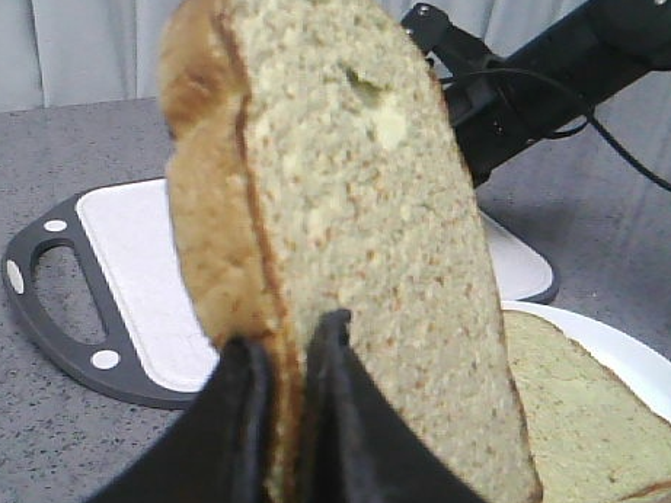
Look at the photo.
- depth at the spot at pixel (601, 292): 518 millimeters.
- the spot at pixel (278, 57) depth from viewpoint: 127 millimeters.
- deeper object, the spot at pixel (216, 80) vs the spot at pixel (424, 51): The spot at pixel (424, 51).
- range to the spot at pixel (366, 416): 93 millimeters.
